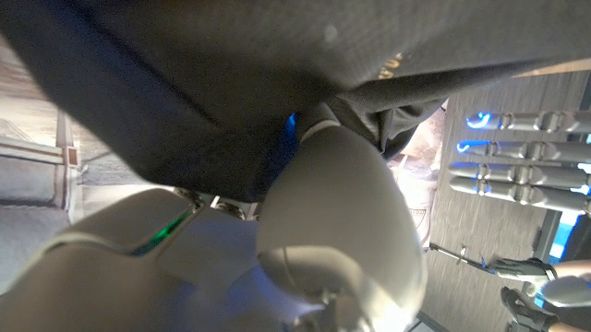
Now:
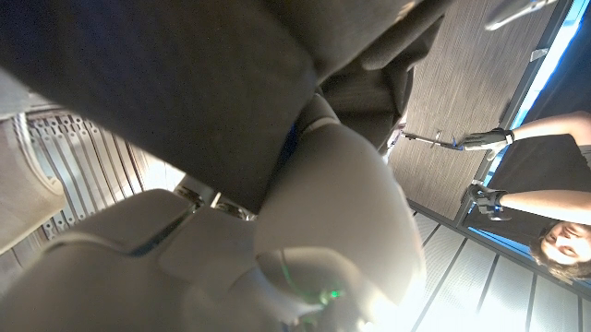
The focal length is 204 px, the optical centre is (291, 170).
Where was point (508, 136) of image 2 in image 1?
[548, 272]
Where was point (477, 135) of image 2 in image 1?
[510, 261]
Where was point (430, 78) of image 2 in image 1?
[448, 191]
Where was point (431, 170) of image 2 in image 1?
[460, 290]
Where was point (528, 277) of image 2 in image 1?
out of view
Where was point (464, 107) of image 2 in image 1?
[488, 226]
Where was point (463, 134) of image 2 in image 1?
[492, 255]
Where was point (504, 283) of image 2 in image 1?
out of view
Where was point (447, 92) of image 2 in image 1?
[467, 207]
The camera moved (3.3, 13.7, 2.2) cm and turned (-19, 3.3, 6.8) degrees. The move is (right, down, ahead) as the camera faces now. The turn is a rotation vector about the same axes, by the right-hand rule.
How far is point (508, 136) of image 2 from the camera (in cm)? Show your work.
Same point in image 1: (548, 272)
Lens distortion: small, but non-square pixels can throw off triangulation
Depth by eye ≈ 118.2 cm
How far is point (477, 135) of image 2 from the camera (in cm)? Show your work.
Same point in image 1: (510, 261)
Lens distortion: small, but non-square pixels can throw off triangulation
Depth by eye ≈ 129.7 cm
